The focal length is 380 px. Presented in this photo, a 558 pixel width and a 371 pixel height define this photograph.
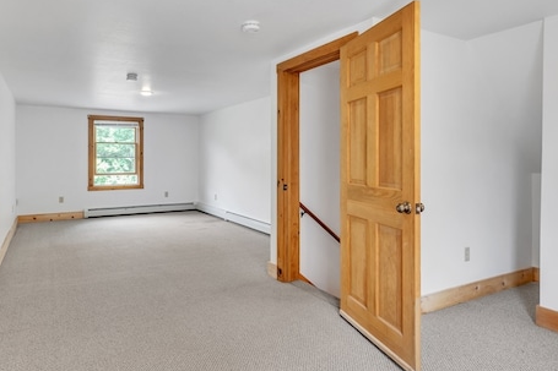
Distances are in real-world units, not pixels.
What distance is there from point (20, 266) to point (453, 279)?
419 cm

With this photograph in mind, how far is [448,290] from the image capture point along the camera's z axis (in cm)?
325

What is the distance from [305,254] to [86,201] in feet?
17.0

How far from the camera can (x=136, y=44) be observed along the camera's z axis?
10.0 feet

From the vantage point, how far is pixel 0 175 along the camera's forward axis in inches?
152

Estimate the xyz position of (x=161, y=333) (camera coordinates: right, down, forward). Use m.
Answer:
(-0.79, 0.99, 2.53)

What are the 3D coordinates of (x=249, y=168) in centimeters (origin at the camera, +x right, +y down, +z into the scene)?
(-52, -30, 652)

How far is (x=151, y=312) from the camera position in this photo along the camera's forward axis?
286 centimetres

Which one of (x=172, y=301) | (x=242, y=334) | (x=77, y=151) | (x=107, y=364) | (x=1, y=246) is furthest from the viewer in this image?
(x=77, y=151)

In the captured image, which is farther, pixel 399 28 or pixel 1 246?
pixel 1 246

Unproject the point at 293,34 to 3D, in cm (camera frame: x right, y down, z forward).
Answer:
(11, -118, 297)

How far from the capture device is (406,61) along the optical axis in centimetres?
212

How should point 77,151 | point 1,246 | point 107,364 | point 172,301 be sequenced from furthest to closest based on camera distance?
point 77,151 → point 1,246 → point 172,301 → point 107,364

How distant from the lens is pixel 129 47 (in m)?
3.12

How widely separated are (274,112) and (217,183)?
13.4 ft

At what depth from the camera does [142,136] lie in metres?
7.62

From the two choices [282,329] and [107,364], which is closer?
[107,364]

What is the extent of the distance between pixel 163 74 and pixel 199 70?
1.45 feet

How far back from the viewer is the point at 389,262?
2.39 metres

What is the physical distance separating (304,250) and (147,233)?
3.05 metres

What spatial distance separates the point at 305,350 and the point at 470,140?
2.10 meters

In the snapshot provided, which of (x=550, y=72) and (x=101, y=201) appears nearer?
(x=550, y=72)

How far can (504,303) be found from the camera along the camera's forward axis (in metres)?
3.37
